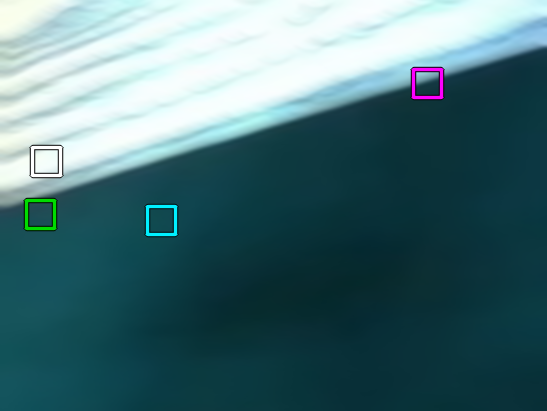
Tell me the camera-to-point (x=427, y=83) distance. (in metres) 0.232 m
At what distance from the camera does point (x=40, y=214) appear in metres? 0.245 m
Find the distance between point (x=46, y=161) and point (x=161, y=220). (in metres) 0.038 m
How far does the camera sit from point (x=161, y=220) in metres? 0.242 m
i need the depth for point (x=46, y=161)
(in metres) 0.244 m
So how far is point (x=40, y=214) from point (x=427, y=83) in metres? 0.108 m
